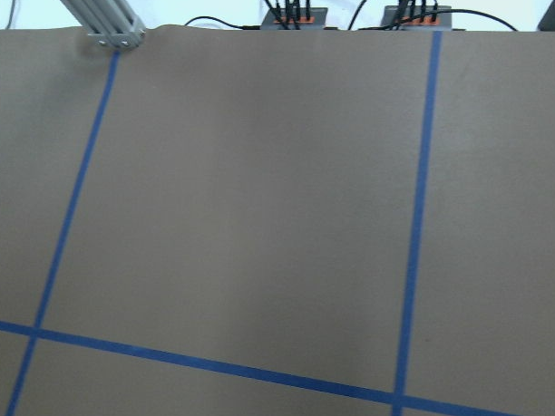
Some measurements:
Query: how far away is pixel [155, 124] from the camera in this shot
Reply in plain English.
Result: Pixel [155, 124] appears at a camera distance of 43.1 cm.
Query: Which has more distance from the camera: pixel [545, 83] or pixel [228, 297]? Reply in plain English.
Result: Seen from the camera, of pixel [228, 297] and pixel [545, 83] the further one is pixel [545, 83].
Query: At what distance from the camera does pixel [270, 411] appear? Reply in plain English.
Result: In camera coordinates, pixel [270, 411] has a depth of 37.3 cm.
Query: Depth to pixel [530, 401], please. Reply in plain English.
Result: The camera sees pixel [530, 401] at a depth of 38.9 cm.
